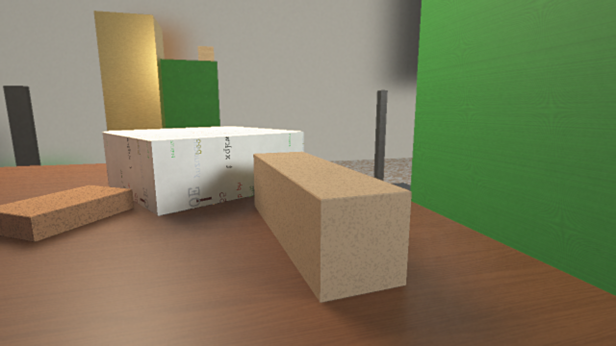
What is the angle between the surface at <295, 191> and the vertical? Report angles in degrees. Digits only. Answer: 0
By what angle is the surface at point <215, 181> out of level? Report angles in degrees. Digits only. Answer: 90
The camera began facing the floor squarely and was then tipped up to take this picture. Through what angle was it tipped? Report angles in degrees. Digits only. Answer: 79
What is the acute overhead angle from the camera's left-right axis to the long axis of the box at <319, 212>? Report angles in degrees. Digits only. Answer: 71
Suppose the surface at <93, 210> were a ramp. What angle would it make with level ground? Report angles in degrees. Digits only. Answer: 90
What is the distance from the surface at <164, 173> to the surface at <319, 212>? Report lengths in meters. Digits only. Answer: 0.264
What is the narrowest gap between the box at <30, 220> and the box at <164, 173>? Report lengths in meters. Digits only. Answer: 0.010
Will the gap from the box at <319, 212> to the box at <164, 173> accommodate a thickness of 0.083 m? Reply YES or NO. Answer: NO
